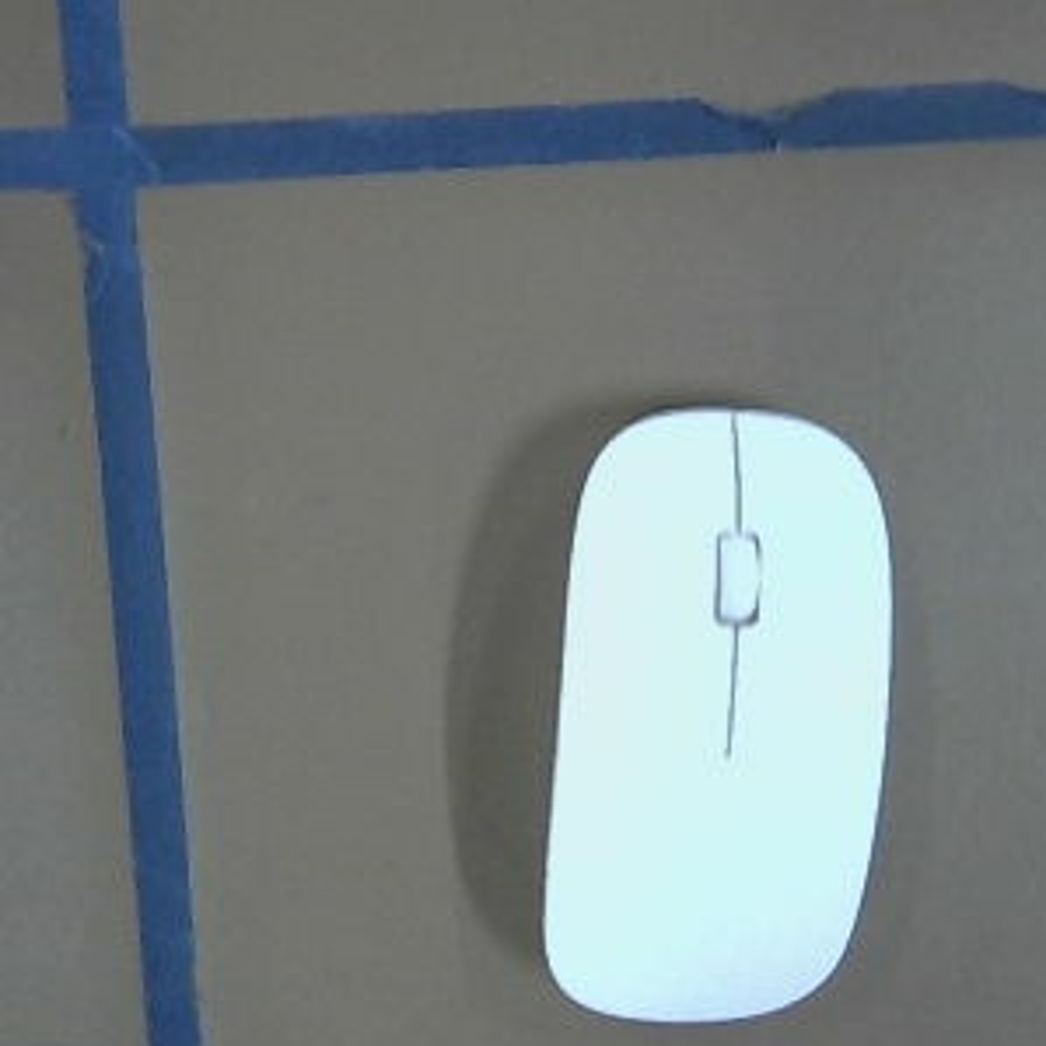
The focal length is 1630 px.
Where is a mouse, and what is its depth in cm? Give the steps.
Location: (722, 687)
Opposite edges: (698, 1021), (745, 411)
Size in the image = √((745 - 698)² + (1021 - 411)²) = 612 px
Actual size ≈ 11.3 cm
Depth = focal length · actual size / size in the image = 1630 · 11.3 / 612 = 30.1 cm
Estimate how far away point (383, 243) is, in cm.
28.1
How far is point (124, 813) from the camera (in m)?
0.296
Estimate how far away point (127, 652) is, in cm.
29.0
